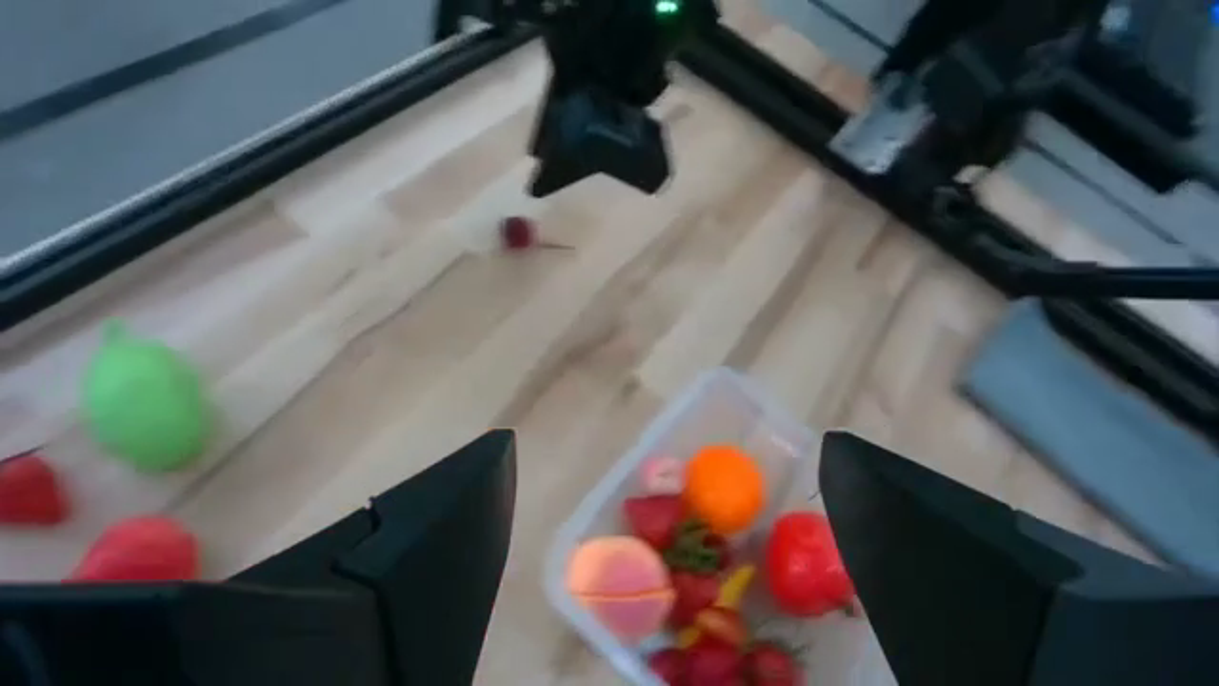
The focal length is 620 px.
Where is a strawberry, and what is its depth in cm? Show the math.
Pixel: (31, 494)
Edges: (34, 452), (34, 524)
Size in pixels = 524 − 452 = 72 px
Actual size ≈ 3.3 cm
Depth = focal length × actual size / size in pixels = 620 × 3.3 / 72 = 28.4 cm
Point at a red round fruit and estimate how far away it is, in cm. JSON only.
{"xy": [810, 584], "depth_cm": 33.0}
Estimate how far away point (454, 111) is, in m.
0.498
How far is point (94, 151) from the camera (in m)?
1.319
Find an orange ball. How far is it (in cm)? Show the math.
Pixel: (726, 479)
Edges: (693, 459), (756, 515)
Size in pixels = √((756 − 693)² + (515 − 459)²) = 84 px
Actual size ≈ 4.8 cm
Depth = focal length × actual size / size in pixels = 620 × 4.8 / 84 = 35.4 cm
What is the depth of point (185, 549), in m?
0.280
